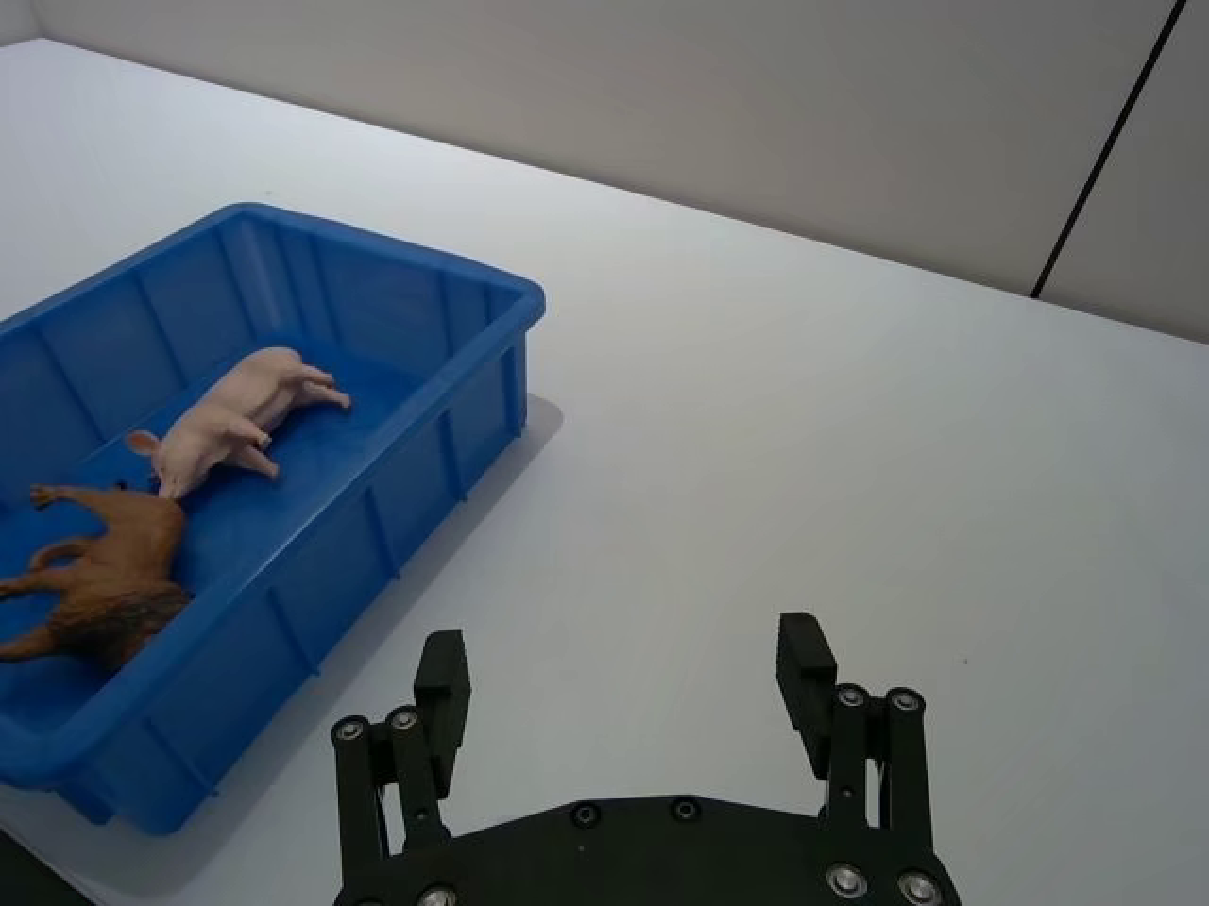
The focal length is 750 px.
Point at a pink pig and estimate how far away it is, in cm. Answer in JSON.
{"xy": [229, 423], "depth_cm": 31.4}
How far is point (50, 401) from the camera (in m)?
0.304
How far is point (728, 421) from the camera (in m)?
0.367
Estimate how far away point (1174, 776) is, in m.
0.244
